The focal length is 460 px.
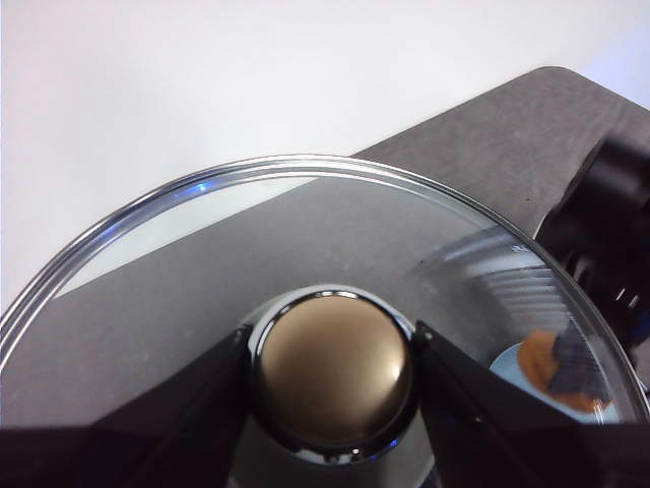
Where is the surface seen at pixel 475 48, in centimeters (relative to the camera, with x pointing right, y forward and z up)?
(28.8, 93.2, 39.5)

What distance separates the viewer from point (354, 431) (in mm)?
97

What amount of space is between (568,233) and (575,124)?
74.3 centimetres

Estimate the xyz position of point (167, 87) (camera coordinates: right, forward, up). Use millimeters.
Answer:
(-236, 661, 223)

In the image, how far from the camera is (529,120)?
0.95 m

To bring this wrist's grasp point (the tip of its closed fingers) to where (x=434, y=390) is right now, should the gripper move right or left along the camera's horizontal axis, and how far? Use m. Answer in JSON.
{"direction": "right", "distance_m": 0.024}

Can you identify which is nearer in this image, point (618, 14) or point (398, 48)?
point (398, 48)

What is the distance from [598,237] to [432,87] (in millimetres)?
719

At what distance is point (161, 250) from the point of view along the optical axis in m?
0.77

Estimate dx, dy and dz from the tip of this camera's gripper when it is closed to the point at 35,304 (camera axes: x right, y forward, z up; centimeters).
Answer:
(-9.8, 2.0, 0.7)

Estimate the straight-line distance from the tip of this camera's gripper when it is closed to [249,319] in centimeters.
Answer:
2.5

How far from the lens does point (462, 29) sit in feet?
2.90

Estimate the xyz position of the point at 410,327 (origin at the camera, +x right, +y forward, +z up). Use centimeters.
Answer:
(2.1, 12.7, -2.3)

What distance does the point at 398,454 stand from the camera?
18.1 cm

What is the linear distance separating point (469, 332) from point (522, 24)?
2.369 feet

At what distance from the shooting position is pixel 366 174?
0.693 feet

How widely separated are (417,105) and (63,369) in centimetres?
77.7

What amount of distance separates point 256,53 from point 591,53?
0.89m

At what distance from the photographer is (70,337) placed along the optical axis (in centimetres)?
67.1

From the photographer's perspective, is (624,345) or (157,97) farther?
(157,97)

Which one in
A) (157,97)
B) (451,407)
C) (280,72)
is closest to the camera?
(451,407)

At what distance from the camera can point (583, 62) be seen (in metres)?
1.15

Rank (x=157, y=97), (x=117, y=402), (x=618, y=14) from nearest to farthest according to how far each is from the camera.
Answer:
(x=117, y=402) → (x=157, y=97) → (x=618, y=14)

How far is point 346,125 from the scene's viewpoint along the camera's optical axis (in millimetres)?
884

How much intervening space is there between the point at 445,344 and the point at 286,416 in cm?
4.3

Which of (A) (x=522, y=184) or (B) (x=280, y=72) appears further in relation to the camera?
(A) (x=522, y=184)

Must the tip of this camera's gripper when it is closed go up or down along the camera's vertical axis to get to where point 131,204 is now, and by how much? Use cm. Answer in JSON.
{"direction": "up", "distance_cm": 4.1}
